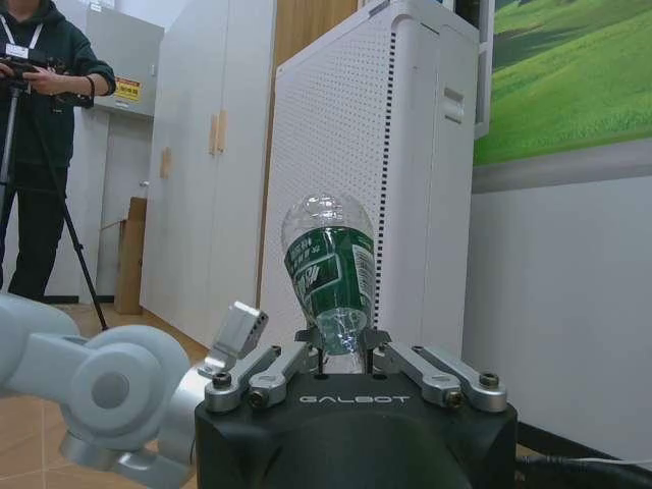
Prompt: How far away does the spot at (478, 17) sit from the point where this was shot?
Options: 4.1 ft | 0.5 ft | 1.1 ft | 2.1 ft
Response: 4.1 ft

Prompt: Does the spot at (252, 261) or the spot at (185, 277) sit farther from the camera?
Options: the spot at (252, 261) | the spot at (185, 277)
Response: the spot at (185, 277)

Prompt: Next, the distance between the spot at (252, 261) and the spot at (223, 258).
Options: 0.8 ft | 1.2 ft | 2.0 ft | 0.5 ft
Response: 0.8 ft

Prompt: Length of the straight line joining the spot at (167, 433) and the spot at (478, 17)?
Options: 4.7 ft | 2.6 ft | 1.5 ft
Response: 4.7 ft

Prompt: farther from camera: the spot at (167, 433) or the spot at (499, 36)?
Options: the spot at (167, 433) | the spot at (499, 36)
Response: the spot at (499, 36)

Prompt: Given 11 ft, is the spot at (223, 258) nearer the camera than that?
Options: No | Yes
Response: Yes

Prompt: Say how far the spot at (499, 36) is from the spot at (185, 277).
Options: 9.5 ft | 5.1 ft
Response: 5.1 ft

